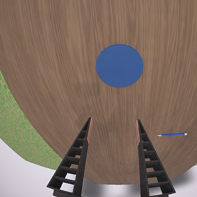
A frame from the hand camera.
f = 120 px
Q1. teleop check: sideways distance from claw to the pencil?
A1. Right 197 millimeters

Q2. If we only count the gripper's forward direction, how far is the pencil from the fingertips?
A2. 115 millimeters

